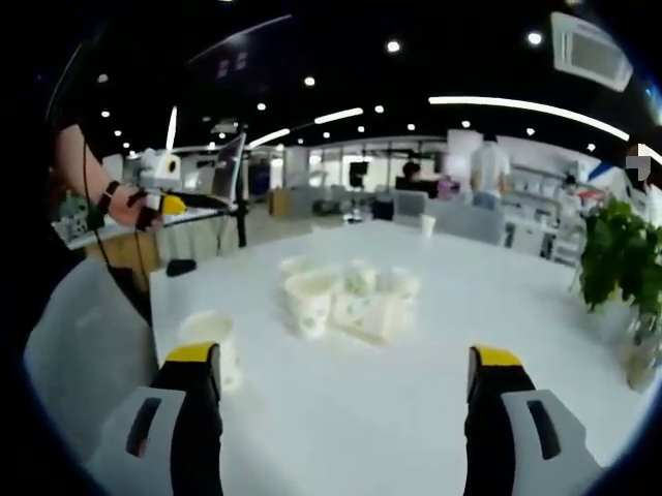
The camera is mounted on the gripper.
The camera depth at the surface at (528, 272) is 0.6 meters.
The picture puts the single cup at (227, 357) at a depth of 0.2 meters.
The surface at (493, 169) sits 1.8 meters from the camera.
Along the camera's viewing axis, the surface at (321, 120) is 4.4 meters out.
